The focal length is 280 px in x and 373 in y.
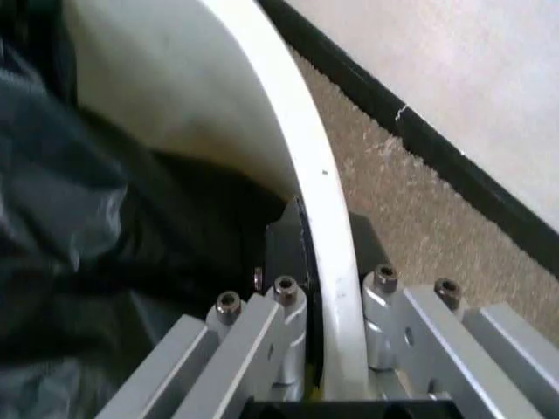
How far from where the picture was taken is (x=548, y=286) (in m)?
0.331

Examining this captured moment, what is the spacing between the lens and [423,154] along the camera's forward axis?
34.0 cm

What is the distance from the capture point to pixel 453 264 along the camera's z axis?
0.350 m

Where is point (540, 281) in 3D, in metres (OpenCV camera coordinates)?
(0.316, 0.063, 0.333)

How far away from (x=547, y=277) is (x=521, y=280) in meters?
0.027

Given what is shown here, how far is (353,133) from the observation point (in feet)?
1.212

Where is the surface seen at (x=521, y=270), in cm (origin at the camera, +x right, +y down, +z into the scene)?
(29.6, 5.3, 33.6)

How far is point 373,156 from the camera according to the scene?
1.186 feet

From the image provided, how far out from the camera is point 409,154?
0.359m

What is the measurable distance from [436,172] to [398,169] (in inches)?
1.70

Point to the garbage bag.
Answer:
(79, 227)

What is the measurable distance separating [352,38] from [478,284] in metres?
0.272

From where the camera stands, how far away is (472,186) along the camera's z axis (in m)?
0.326

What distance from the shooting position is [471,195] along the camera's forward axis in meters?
0.335

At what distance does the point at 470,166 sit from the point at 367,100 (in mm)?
130
